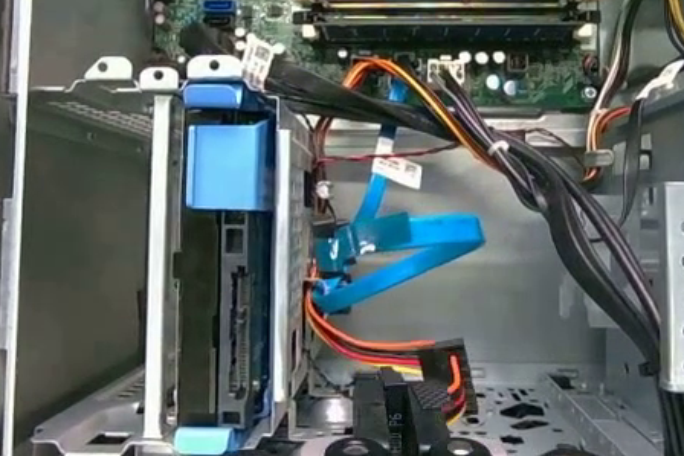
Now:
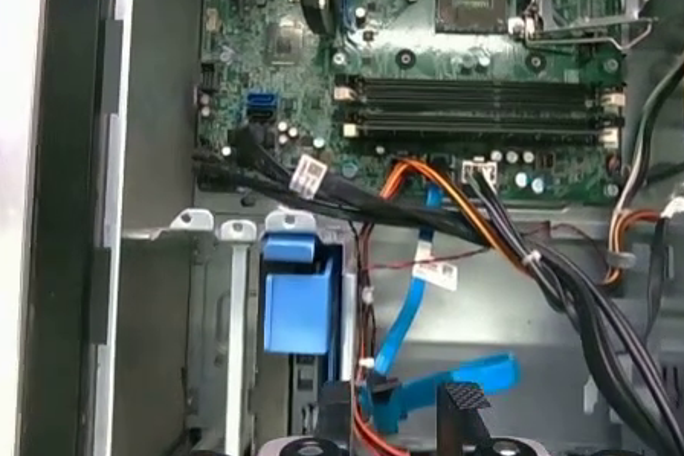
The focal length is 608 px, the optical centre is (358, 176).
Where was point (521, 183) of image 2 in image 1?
[492, 86]
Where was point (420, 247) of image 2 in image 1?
[381, 143]
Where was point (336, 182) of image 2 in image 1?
[288, 68]
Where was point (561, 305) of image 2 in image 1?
[530, 198]
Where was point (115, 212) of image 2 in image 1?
[22, 53]
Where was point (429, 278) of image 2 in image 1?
[391, 175]
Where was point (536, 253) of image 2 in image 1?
[504, 143]
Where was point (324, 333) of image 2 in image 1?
[253, 187]
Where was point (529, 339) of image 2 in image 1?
[504, 256]
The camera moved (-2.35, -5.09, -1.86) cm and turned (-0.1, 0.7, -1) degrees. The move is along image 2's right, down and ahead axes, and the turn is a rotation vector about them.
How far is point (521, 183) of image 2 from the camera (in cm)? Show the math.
Match in image 1: (492, 86)
Lens distortion: small
With the camera's turn undone = (492, 86) rotated by (0.1, -0.7, 1) degrees = (486, 87)
Parallax in y = 87 - 183 = -96 px
Pixels from centre = 87 - 176 = -89 px
Depth = (focal length * move down - pixels from centre * move ahead) / parallax = (608 * (-5.09) - (-89) * (-1.86)) / (-96) = (-3094.72 - 165.54) / (-96) = -3260.26 / (-96) = 34.0 cm
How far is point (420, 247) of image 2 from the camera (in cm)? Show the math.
Match in image 1: (381, 143)
Lens distortion: small
With the camera's turn undone = (381, 143) rotated by (0.1, -0.7, 1) degrees = (374, 142)
Parallax in y = 142 - 247 = -105 px
Pixels from centre = 142 - 176 = -34 px
Depth = (focal length * move down - pixels from centre * move ahead) / parallax = (608 * (-5.09) - (-34) * (-1.86)) / (-105) = (-3094.72 - 63.24) / (-105) = -3157.96 / (-105) = 30.1 cm
